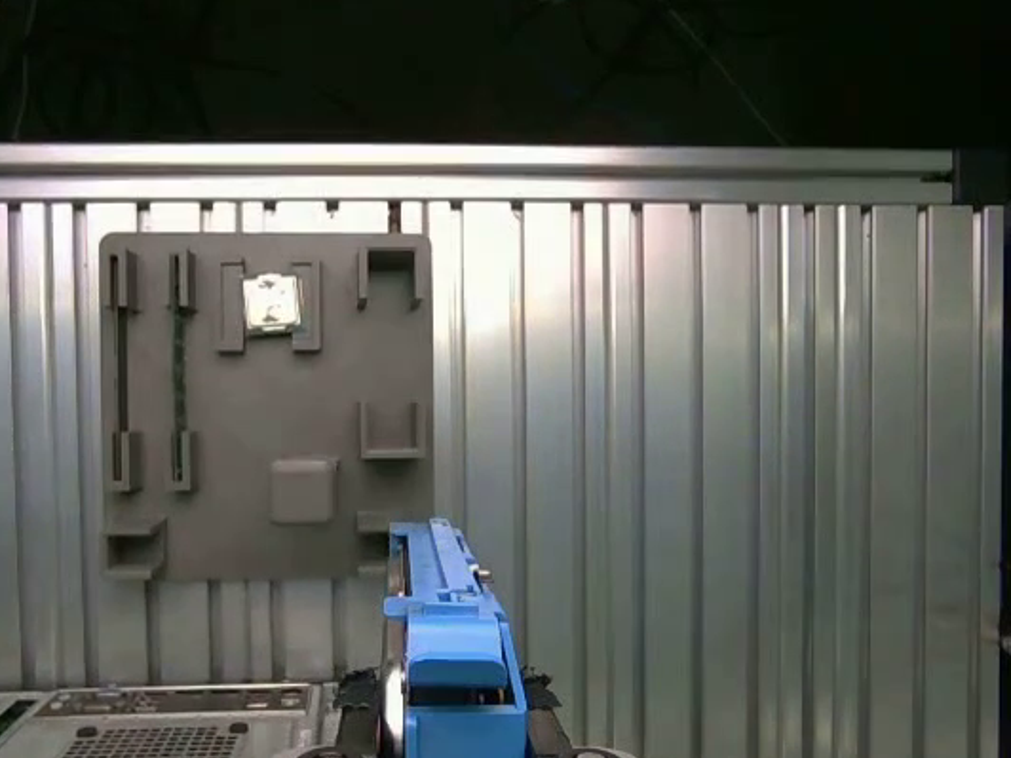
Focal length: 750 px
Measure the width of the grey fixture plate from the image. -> Something like 8.0 inches.
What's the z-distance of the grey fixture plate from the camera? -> I'd say 18.4 inches.
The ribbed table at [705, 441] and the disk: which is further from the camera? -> It's the ribbed table.
